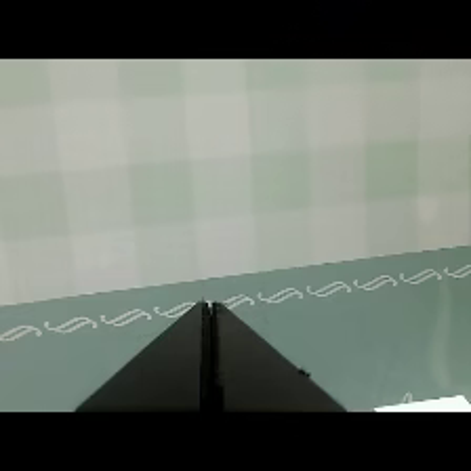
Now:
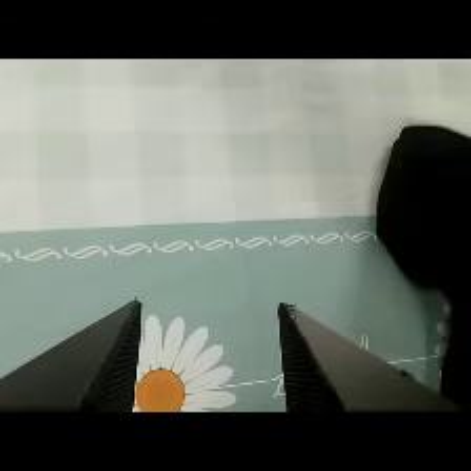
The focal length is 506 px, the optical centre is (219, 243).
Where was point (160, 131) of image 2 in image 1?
[159, 161]
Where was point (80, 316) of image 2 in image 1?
[73, 397]
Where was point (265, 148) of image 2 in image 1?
[302, 171]
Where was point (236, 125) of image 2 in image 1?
[263, 142]
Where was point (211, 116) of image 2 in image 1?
[228, 133]
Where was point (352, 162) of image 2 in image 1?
[419, 180]
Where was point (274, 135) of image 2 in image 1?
[315, 152]
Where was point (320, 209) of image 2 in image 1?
[369, 247]
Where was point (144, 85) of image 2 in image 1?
[134, 95]
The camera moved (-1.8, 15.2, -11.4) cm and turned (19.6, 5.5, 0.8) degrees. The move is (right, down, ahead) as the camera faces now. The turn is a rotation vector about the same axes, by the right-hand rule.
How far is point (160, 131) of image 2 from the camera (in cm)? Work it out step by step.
Same point in image 1: (159, 161)
Lens distortion: small
Corrected for the turn = (159, 161) rotated by (-19.6, -5.5, -0.8) degrees = (108, 337)
Parallax in y = 337 - 131 = 206 px
Pixels from centre = 337 - 243 = 94 px
Depth = (focal length × move down - pixels from centre × move ahead) / parallax = (506 × 15.2 - 94 × (-11.4)) / 206 = (7691.2 - (-1071.6)) / 206 = 8762.8 / 206 = 42.5 cm
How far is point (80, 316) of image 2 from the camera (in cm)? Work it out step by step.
Same point in image 1: (73, 397)
Lens distortion: small
Corrected for the turn = (73, 397) rotated by (-19.6, -5.5, -0.8) degrees = (-13, 632)
Parallax in y = 632 - 316 = 316 px
Pixels from centre = 632 - 243 = 389 px
Depth = (focal length × move down - pixels from centre × move ahead) / parallax = (506 × 15.2 - 389 × (-11.4)) / 316 = (7691.2 - (-4434.6)) / 316 = 12125.8 / 316 = 38.4 cm
